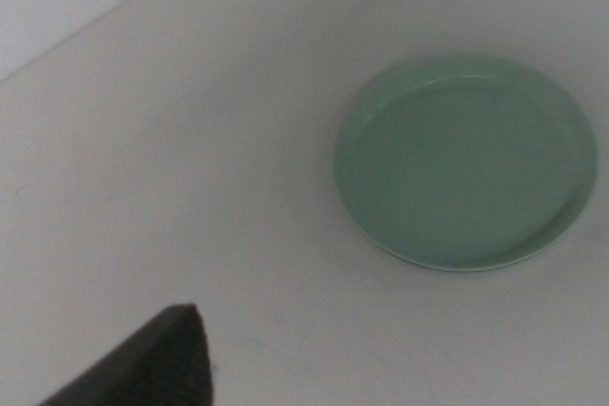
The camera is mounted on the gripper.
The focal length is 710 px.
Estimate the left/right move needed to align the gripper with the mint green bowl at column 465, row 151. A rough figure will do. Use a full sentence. Taken left-right from the claw, the mint green bowl is located 4 centimeters right.
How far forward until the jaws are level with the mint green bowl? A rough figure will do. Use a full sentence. Only counting the approach direction, the mint green bowl is forward of the fingertip plane by 40 centimeters.
